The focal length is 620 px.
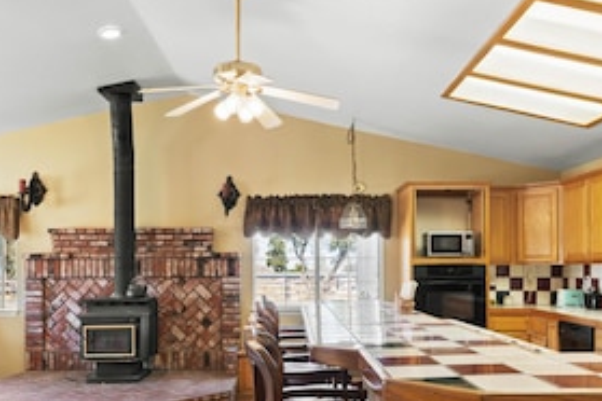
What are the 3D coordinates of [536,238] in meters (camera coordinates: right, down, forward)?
(2.13, 0.37, 5.58)

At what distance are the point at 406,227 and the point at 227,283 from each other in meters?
1.91

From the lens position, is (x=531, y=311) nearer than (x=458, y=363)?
No

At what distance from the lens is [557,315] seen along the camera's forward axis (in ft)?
16.2

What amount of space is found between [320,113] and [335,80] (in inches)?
46.7

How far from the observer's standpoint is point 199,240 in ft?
20.8

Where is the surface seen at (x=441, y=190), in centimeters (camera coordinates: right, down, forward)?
(130, -6, 578)

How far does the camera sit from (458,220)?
19.6 ft

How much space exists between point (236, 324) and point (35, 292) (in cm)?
209

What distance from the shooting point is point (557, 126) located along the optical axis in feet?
16.0

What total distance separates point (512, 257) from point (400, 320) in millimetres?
3162

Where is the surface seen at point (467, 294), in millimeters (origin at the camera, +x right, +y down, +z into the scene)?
(1500, 872, 5511)

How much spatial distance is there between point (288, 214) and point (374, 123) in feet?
4.04

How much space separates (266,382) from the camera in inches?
59.0

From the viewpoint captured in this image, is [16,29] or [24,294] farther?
[24,294]

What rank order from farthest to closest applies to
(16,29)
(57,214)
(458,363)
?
(57,214), (16,29), (458,363)

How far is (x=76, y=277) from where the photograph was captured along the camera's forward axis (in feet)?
20.6

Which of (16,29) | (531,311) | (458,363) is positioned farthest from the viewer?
(531,311)

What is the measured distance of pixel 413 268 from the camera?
562cm

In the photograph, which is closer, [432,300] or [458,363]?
[458,363]

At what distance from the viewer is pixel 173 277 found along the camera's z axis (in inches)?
248

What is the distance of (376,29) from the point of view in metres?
3.83

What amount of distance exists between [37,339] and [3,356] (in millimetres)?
441
